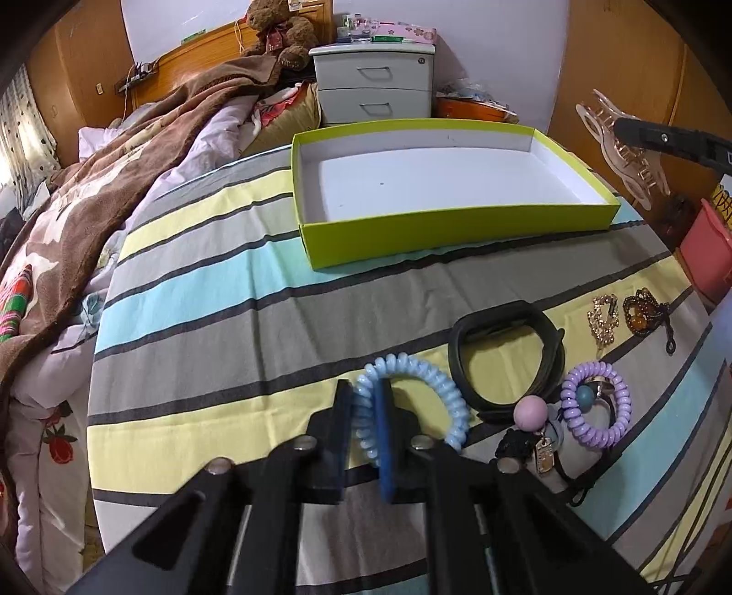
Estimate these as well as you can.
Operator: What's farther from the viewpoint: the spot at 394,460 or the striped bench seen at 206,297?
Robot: The striped bench seen at 206,297
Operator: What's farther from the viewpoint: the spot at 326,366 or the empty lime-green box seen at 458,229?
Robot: The empty lime-green box seen at 458,229
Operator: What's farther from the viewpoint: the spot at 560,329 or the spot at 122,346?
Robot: The spot at 122,346
